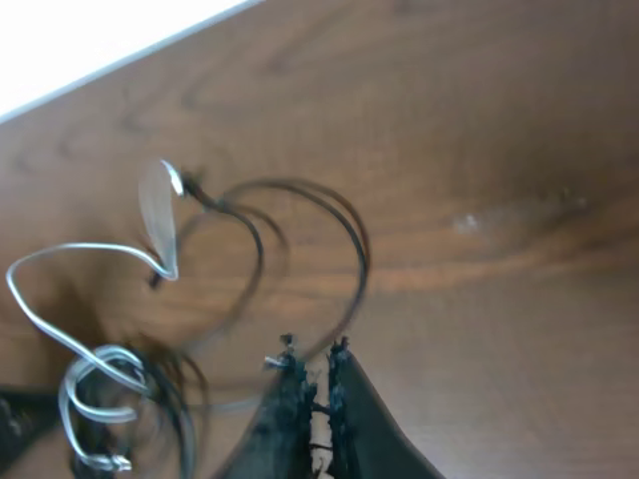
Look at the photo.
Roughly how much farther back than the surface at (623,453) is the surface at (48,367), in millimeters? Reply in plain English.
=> From the camera, the surface at (48,367) is more distant than the surface at (623,453) by 196mm.
